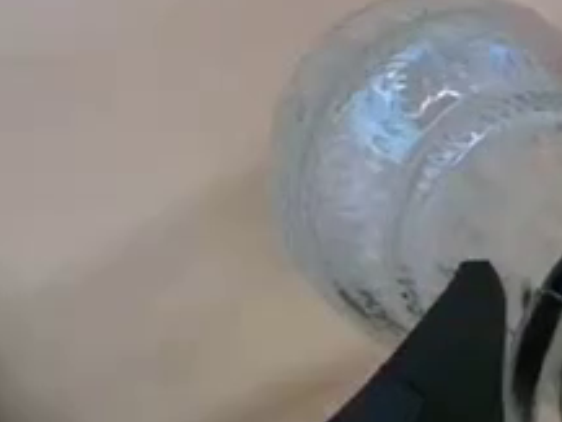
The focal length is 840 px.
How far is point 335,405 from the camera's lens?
10.04 inches

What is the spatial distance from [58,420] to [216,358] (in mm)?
48

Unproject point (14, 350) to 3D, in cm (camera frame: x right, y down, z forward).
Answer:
(-7.2, 3.8, 25.8)

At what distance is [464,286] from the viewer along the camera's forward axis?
0.312 ft

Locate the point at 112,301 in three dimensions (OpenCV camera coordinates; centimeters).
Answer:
(-4.5, 2.5, 25.3)

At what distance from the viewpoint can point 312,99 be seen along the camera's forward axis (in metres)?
0.230

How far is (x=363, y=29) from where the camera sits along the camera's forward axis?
0.230 meters

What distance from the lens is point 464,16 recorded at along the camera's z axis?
0.227m

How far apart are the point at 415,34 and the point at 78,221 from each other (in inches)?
4.20

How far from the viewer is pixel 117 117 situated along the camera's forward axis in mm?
243

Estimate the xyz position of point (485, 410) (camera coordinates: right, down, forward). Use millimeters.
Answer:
(17, 16, 68)

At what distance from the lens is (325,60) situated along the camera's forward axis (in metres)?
0.232

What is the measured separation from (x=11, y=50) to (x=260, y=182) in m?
0.075

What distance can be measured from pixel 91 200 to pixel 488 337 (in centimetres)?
18.2

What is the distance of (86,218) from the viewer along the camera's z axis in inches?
9.80

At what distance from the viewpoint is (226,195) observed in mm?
245
